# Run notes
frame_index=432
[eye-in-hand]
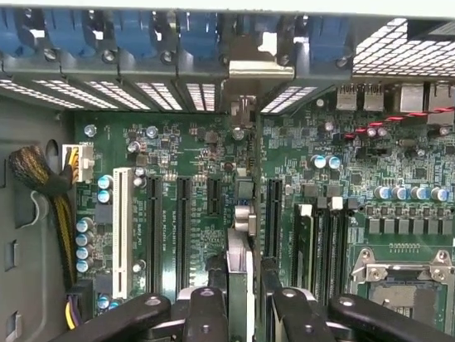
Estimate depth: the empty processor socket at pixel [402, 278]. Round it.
The depth is 0.23 metres.
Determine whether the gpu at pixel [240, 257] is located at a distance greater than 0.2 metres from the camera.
no
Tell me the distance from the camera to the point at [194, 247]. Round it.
0.22 metres or so.
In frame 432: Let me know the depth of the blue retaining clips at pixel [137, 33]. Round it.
Maybe 0.10 metres.
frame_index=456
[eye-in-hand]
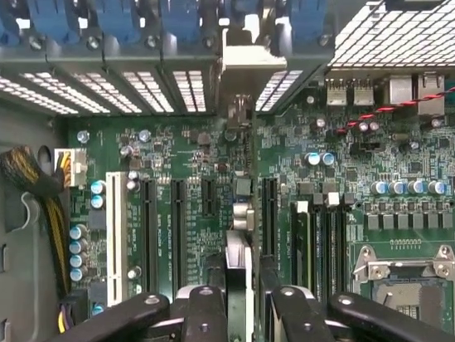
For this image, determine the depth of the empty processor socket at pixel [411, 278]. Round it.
I'd say 0.22 metres.
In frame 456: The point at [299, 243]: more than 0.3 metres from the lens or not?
no
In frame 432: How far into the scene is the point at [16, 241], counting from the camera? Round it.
Its depth is about 0.17 metres.
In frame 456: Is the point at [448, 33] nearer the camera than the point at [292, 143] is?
yes
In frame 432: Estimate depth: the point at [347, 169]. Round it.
Maybe 0.22 metres.
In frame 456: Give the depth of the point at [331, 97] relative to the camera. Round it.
Its depth is about 0.21 metres.
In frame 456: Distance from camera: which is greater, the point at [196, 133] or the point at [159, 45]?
The point at [196, 133], I'd say.
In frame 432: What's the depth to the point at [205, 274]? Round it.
Maybe 0.22 metres.
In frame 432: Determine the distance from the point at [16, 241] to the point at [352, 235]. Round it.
I'd say 0.21 metres.
